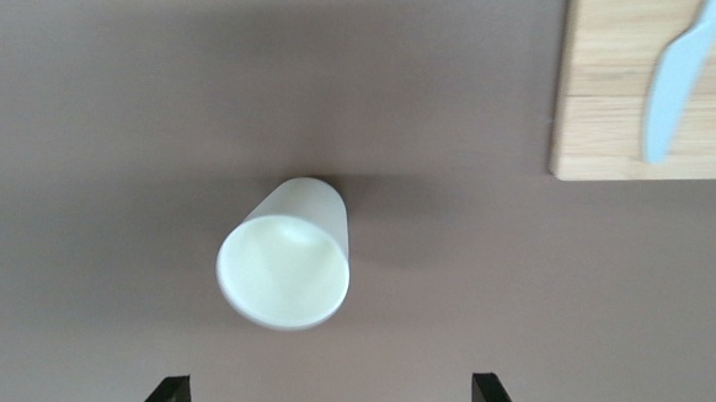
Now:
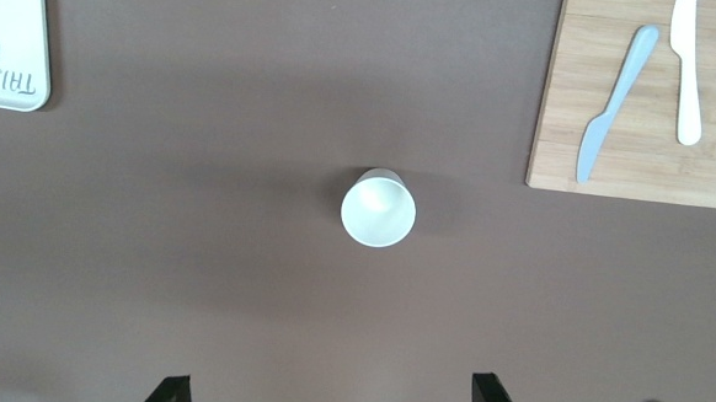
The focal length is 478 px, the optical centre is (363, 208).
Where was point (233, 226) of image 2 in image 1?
[99, 286]
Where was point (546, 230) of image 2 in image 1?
[593, 244]
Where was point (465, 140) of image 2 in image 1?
[434, 112]
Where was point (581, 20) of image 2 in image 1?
out of view
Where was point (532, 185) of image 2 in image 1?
[562, 176]
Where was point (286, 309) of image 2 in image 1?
[208, 387]
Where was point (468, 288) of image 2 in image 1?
[471, 340]
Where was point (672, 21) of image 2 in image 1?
out of view
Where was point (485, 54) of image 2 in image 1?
out of view
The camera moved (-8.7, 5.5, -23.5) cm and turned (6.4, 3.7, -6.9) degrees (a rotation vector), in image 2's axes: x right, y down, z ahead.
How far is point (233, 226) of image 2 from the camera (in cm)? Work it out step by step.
Same point in image 1: (99, 286)
Lens distortion: small
Corrected for the turn = (99, 286) rotated by (-6.4, -3.7, 6.9) degrees = (39, 310)
Parallax in x = 39 − 233 = -194 px
Pixels from centre = 39 − 363 = -324 px
Depth = (focal length × move right − pixels from centre × move ahead) / parallax = (478 × (-8.7) − (-324) × (-23.5)) / (-194) = (-4158.6 − 7614) / (-194) = -11772.6 / (-194) = 60.7 cm
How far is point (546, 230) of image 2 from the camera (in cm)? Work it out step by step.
Same point in image 1: (593, 244)
Lens distortion: small
Corrected for the turn = (593, 244) rotated by (-6.4, -3.7, 6.9) degrees = (551, 322)
Parallax in y = 322 − 230 = 92 px
Pixels from centre = 322 − 208 = 114 px
Depth = (focal length × move down − pixels from centre × move ahead) / parallax = (478 × 5.5 − 114 × (-23.5)) / 92 = (2629 − (-2679)) / 92 = 5308 / 92 = 57.7 cm
